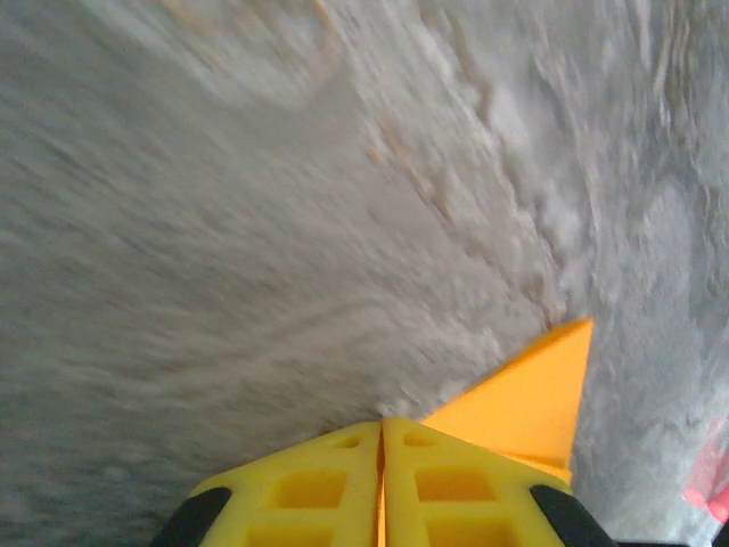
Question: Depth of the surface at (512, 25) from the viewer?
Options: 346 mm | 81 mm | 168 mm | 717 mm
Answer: 81 mm

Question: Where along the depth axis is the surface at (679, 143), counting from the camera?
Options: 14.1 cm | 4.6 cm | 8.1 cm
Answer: 14.1 cm

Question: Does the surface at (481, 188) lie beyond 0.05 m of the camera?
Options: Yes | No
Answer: Yes

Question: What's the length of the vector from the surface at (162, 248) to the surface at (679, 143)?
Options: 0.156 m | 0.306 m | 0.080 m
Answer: 0.156 m

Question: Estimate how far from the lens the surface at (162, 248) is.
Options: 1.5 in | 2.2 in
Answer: 2.2 in

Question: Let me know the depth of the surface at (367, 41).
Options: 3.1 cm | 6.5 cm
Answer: 6.5 cm

